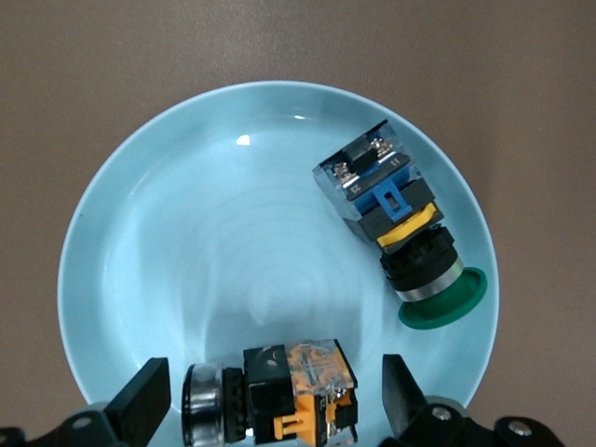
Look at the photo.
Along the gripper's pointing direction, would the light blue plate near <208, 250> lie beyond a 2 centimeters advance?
nope
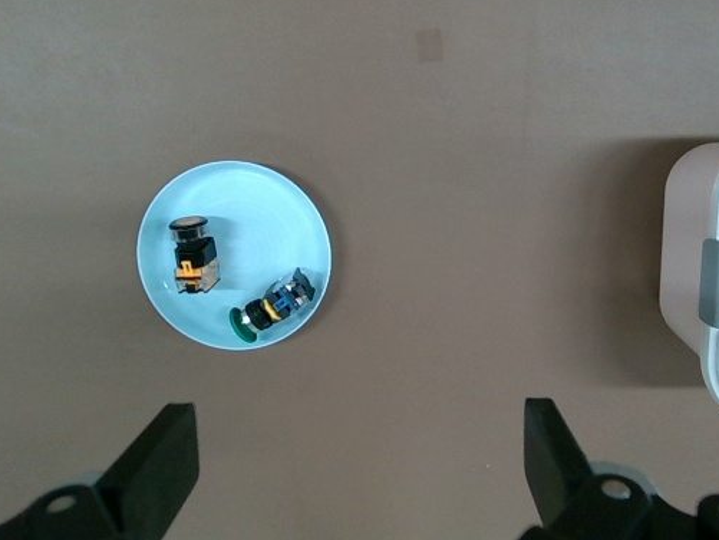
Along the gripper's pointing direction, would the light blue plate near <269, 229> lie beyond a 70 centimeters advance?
nope
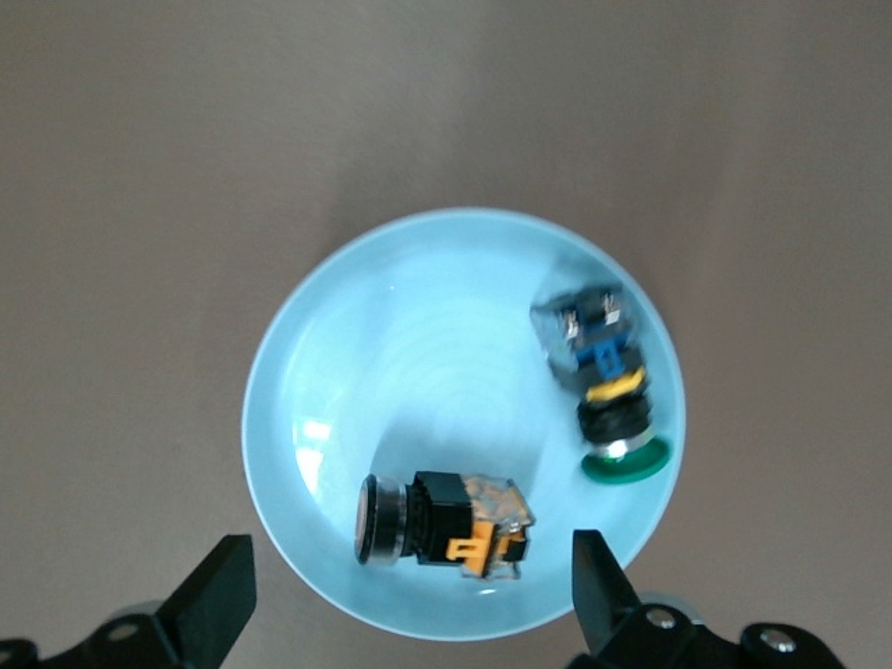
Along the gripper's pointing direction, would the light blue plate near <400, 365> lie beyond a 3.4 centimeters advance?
yep
